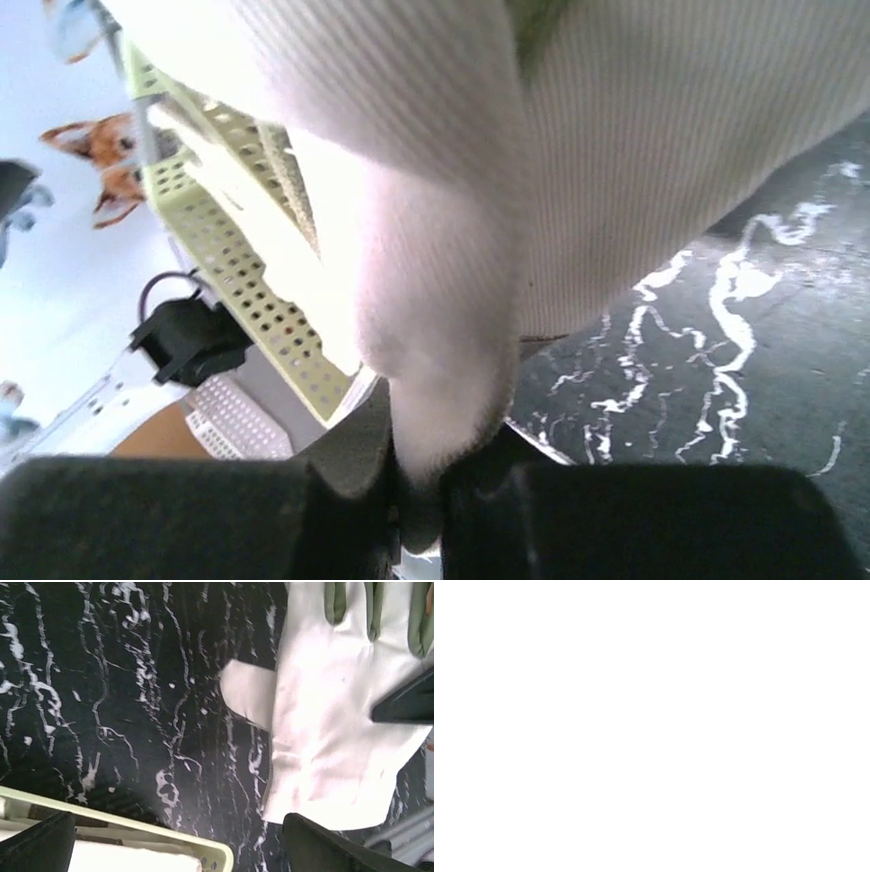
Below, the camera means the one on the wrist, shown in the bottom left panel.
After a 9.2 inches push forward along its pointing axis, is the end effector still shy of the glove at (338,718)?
no
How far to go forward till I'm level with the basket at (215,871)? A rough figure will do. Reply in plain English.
Counting only the direction the gripper points, the basket at (215,871) is ahead of the jaw tips by 6 centimeters.
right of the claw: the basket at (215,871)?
yes
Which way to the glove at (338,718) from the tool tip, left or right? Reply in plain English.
Compared with the jaws, the glove at (338,718) is off to the right.
